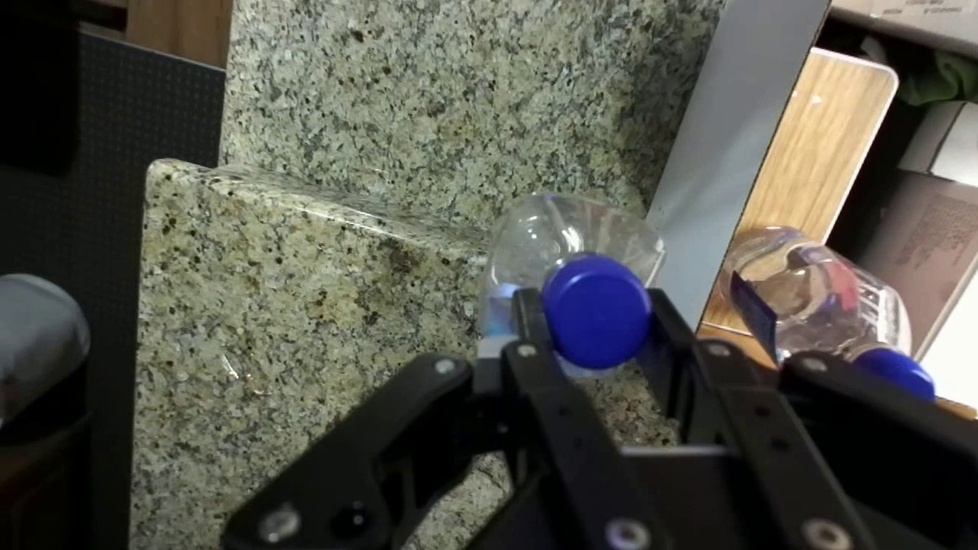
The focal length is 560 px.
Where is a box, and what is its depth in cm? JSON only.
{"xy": [726, 144], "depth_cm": 38.3}
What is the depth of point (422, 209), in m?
0.605
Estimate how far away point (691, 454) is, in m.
0.098
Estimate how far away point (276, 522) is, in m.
0.080
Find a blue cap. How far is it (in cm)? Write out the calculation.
Position in the image: (597, 321)
Edges: (582, 252), (614, 367)
Span in the image = √((614 − 582)² + (367 − 252)²) = 119 px
True span ≈ 3.3 cm
Distance from the camera = focal length × true span / span in the image = 560 × 3.3 / 119 = 15.5 cm
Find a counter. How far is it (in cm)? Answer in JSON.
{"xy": [306, 321], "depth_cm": 52.9}
